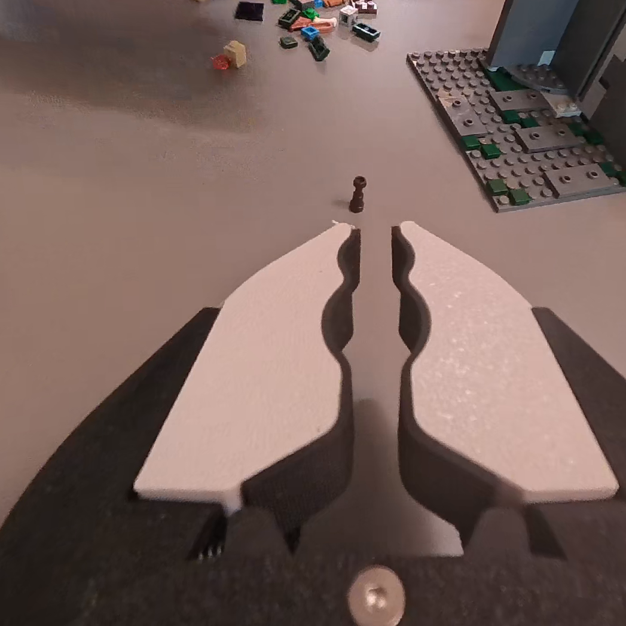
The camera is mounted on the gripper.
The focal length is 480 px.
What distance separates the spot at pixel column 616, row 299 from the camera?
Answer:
Around 7.5 in
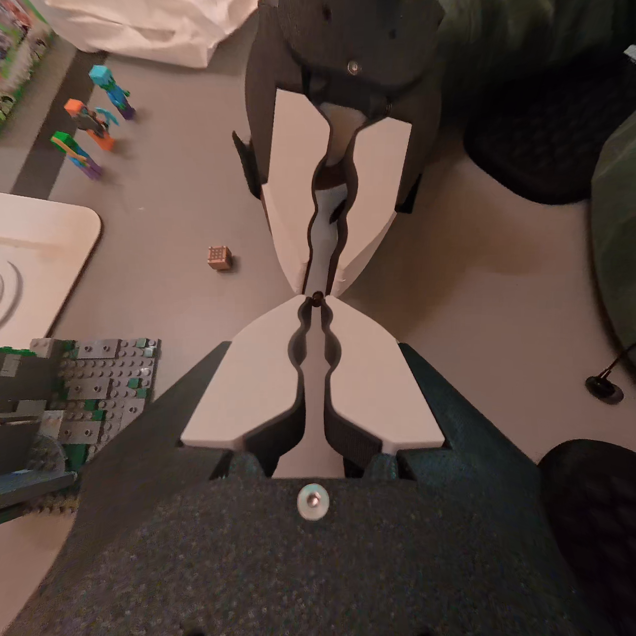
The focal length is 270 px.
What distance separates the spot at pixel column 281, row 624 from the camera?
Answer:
Around 1.4 in
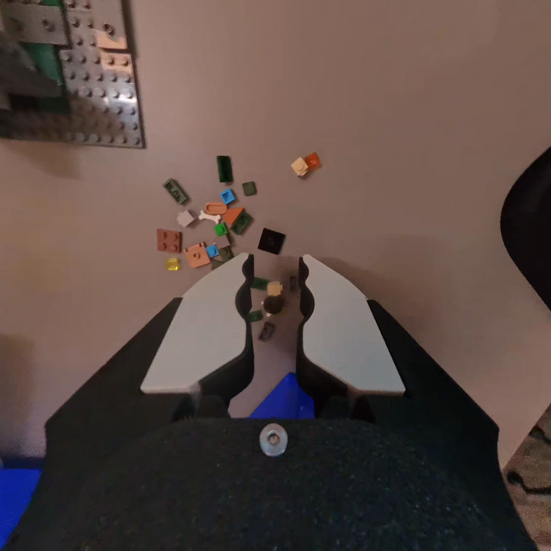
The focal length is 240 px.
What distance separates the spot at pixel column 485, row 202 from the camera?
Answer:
Around 6.6 in
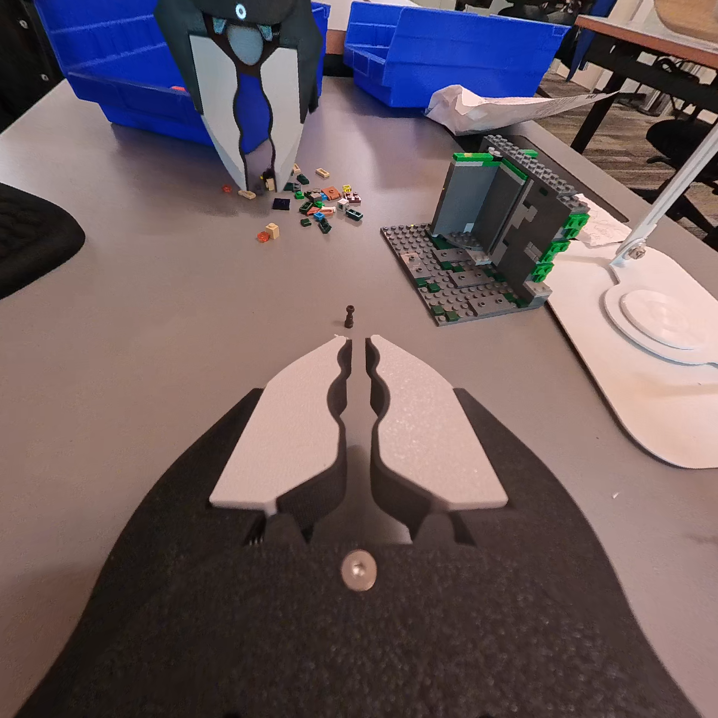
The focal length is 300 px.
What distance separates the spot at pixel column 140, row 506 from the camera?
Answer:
Around 2.5 in
